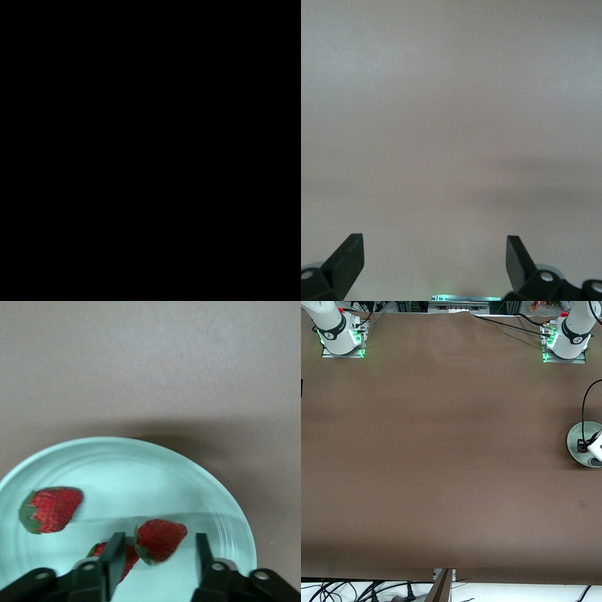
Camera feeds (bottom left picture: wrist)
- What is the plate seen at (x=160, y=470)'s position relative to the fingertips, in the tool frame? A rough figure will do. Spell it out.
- Zero inches to the right; two inches up; one inch forward
